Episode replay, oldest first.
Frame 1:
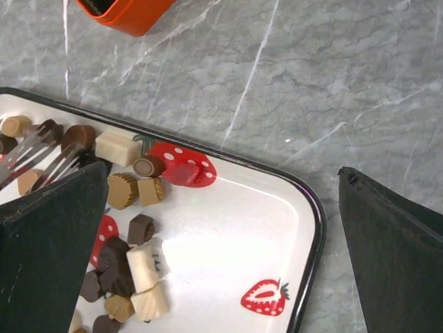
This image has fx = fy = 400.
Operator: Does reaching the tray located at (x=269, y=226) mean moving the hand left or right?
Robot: That's right.
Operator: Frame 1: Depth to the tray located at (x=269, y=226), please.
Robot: Estimated at 33 cm.
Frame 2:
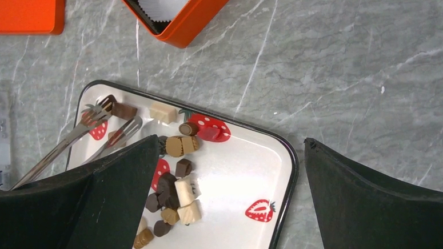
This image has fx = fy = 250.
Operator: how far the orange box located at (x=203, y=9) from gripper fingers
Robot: It measures 23 cm.
